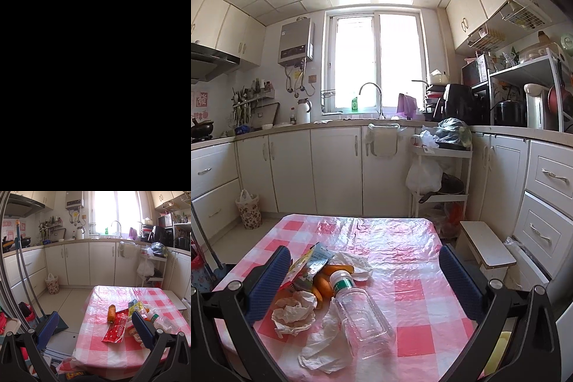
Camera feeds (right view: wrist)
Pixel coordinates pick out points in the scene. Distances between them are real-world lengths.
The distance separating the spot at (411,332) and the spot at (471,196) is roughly 107.8 cm.
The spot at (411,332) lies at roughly 21.4 cm from the camera.
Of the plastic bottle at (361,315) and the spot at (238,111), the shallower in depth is the plastic bottle at (361,315).
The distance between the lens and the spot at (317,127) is 117.4 cm.
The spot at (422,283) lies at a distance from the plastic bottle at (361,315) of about 16.7 cm.
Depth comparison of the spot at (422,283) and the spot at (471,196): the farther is the spot at (471,196).
